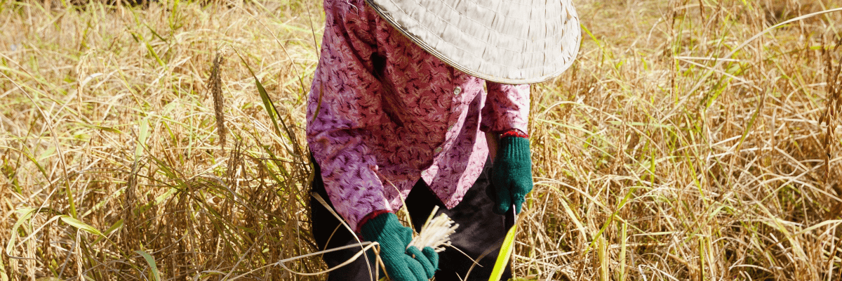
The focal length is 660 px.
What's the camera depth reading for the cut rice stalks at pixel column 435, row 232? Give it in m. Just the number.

1.24

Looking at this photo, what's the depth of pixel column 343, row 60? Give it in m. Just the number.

1.24

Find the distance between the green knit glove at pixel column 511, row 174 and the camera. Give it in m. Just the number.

1.52

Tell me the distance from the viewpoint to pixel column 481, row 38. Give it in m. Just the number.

1.10

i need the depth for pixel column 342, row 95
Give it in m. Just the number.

1.27

